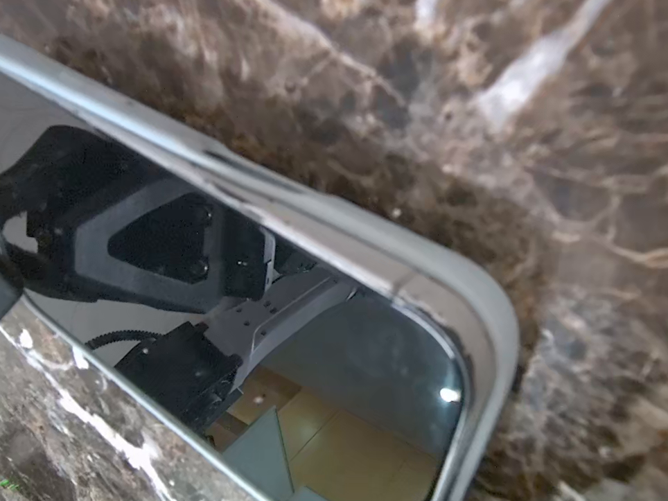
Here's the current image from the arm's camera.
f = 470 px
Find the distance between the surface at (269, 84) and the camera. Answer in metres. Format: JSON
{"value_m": 0.092}
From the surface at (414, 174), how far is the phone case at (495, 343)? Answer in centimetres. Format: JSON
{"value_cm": 2.9}
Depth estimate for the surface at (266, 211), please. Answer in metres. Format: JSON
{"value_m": 0.083}
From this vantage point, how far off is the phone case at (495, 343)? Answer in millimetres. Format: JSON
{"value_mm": 67}
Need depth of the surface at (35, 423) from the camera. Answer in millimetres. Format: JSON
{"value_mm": 226}
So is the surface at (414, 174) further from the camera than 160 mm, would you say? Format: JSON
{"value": false}
